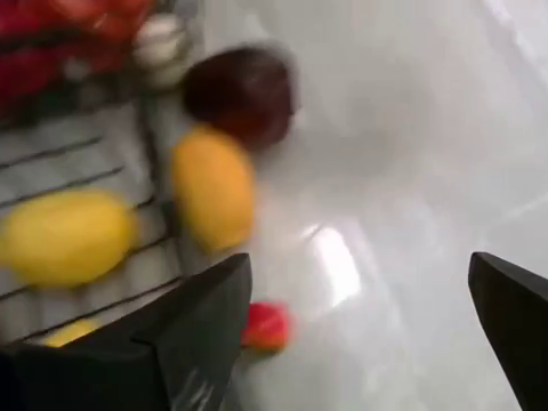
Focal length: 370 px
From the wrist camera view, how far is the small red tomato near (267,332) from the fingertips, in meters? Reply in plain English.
Straight-line range from the fingertips to the small red tomato near (267,332): 0.127 m.
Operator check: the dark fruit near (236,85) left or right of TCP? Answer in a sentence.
Compared with the jaws, the dark fruit near (236,85) is off to the left.
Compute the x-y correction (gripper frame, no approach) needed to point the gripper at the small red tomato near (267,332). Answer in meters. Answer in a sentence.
Aligning the claw with the small red tomato near (267,332) in the end effector's frame takes 0.045 m left and 0.087 m down.
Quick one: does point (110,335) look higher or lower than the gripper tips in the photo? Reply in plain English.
Point (110,335) is lower in the photo.
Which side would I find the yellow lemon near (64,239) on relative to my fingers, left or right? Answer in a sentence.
Horizontally, the yellow lemon near (64,239) is offset from the gripper to the left.
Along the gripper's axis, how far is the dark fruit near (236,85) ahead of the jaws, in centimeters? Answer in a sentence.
The forward distance from the fingertips along the tool axis to the dark fruit near (236,85) is 15.1 cm.
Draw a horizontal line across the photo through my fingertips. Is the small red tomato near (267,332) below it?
Yes.
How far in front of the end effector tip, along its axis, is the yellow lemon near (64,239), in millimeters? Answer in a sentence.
The approach depth from the fingertips to the yellow lemon near (64,239) is about 83 mm.
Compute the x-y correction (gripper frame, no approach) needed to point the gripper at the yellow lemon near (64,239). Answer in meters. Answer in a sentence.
The sideways and vertical offset from the gripper's axis to the yellow lemon near (64,239) is 0.151 m left and 0.029 m down.
